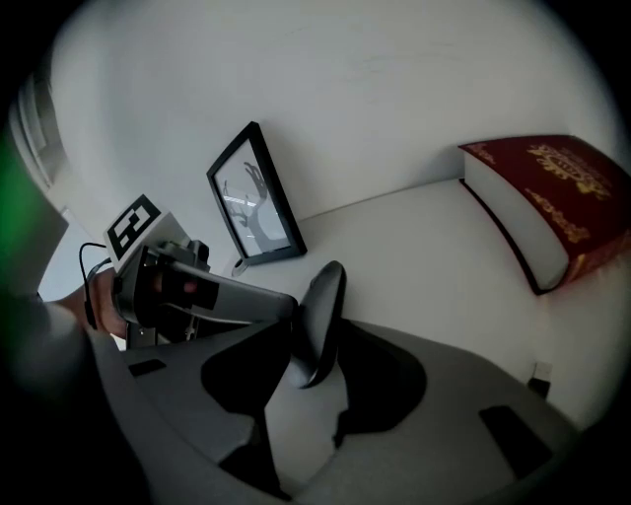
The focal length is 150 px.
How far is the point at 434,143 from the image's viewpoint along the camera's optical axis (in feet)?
0.438

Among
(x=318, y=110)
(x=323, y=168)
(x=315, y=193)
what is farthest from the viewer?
(x=315, y=193)

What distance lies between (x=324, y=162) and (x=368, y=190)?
0.078m

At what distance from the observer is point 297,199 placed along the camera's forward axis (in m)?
0.252

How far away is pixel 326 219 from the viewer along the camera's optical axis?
0.805 feet

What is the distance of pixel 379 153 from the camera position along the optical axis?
16.7 centimetres

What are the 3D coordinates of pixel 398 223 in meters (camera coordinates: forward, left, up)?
(0.161, -0.098, 0.031)

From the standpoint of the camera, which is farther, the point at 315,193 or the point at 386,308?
the point at 315,193

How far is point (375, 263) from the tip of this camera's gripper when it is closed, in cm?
8.8

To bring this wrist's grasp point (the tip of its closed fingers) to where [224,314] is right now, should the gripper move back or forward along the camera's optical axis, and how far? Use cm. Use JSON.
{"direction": "back", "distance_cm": 1.9}

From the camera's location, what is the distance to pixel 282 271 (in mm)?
220

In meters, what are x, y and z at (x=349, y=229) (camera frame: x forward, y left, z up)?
(0.200, -0.047, 0.028)

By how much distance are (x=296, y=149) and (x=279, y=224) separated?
0.111m

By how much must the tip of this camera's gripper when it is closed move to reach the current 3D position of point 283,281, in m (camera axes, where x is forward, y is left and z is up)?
(0.098, 0.038, 0.008)

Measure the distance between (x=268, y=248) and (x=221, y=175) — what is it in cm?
15.9

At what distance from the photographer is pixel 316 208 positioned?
0.844 ft

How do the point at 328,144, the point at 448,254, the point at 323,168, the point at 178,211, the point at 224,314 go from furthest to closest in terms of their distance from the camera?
the point at 178,211, the point at 323,168, the point at 328,144, the point at 448,254, the point at 224,314

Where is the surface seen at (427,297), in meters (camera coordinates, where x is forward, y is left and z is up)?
(0.100, -0.089, -0.038)

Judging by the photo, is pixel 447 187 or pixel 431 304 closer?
pixel 431 304

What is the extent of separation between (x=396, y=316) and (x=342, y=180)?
0.624ft

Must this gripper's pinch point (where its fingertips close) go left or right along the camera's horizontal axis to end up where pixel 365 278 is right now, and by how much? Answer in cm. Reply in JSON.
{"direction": "right", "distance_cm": 5.6}

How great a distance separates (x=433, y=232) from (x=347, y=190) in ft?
0.451

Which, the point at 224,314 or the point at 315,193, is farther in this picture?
the point at 315,193

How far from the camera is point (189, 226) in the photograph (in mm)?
402

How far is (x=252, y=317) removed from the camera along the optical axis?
97 mm

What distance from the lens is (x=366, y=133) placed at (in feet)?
0.499

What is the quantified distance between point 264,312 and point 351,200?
20.4cm
